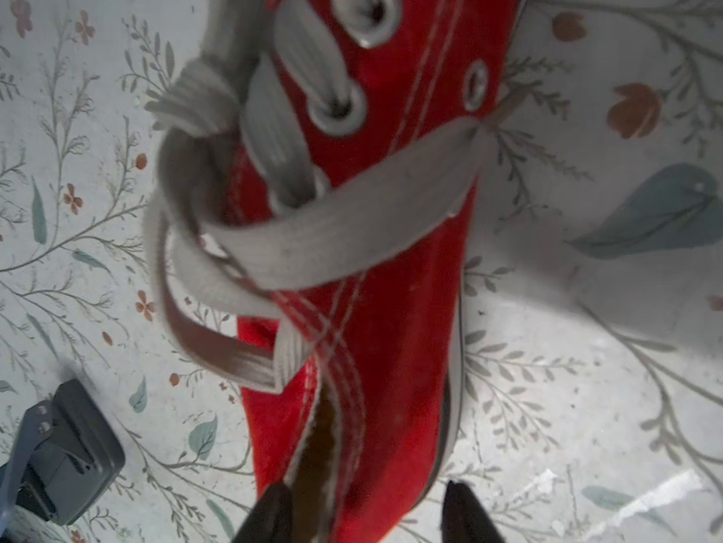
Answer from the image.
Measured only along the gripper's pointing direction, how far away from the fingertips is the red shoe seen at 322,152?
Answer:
Around 0.7 cm
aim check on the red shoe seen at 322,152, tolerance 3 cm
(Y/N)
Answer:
N
